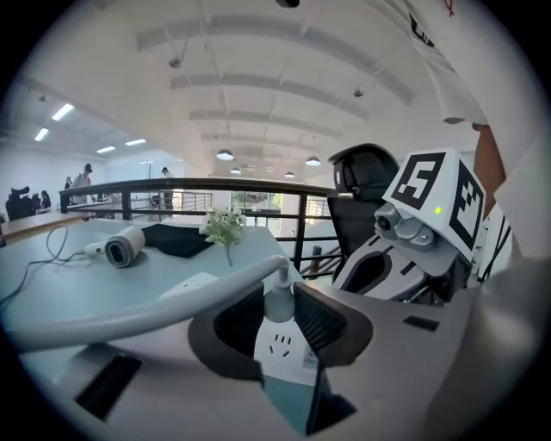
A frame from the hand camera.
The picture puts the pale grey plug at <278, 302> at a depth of 0.09 m.
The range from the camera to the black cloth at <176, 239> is 0.34 m.
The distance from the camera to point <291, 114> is 3.57 m.
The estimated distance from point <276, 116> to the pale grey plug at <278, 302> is 4.98 m.
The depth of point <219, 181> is 0.81 m.
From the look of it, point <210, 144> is 4.70 m from the camera.
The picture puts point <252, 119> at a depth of 3.78 m.
